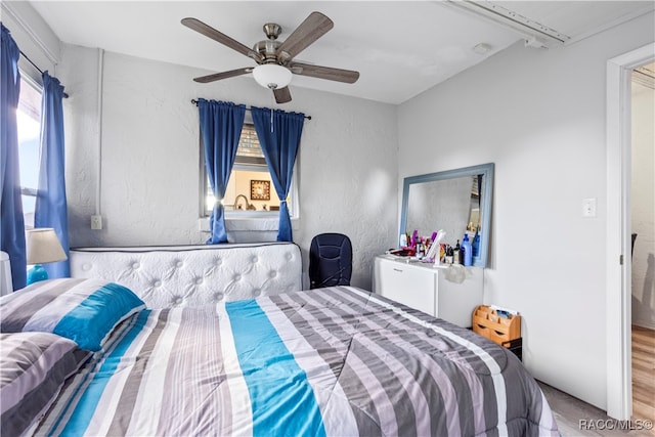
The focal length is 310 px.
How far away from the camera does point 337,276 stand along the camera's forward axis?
306 centimetres

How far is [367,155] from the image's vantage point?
11.5 feet

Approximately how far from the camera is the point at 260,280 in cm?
252

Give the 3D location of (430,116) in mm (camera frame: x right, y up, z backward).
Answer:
(1086, 1080, -3229)

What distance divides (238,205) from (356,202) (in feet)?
4.18

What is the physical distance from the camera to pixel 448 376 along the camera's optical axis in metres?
1.00

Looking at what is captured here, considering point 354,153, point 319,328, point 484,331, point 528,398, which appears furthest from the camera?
point 354,153

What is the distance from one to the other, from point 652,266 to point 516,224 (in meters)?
2.35

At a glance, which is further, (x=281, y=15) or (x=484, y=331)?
(x=484, y=331)

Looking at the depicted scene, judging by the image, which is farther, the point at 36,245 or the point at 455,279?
the point at 455,279

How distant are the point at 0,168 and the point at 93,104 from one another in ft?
3.80

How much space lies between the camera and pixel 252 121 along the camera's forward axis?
2977mm

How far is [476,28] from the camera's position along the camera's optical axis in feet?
7.19

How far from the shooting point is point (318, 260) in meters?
3.08

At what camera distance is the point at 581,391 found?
2.01 meters

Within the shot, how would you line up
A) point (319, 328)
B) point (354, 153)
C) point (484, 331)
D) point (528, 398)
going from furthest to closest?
point (354, 153)
point (484, 331)
point (319, 328)
point (528, 398)

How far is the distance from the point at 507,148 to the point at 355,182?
149 cm

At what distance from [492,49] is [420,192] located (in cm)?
143

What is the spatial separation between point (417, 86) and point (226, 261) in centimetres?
255

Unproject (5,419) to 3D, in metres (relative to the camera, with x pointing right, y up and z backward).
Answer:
(-0.70, -0.43, -0.66)

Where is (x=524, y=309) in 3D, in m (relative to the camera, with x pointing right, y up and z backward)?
(1.52, -0.70, -2.36)

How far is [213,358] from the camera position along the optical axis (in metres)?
1.10

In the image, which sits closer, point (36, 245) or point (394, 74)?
point (36, 245)
